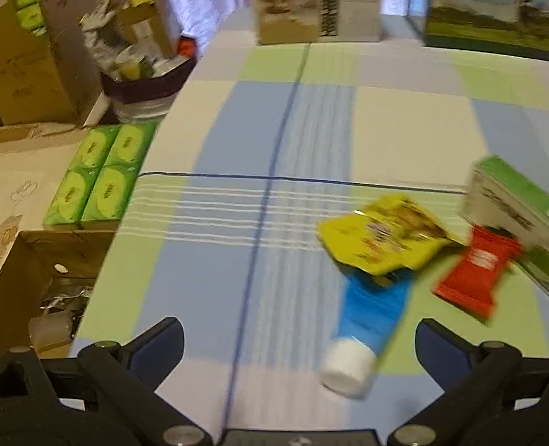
[INFO] camera range to the spot at pixel (286, 77): 0.468 m
[INFO] farther from viewpoint the spot at pixel (200, 406) vs the spot at pixel (534, 87): The spot at pixel (534, 87)
[INFO] depth reading for the spot at pixel (259, 393): 0.225 m
[INFO] depth to the spot at pixel (170, 160): 0.374 m
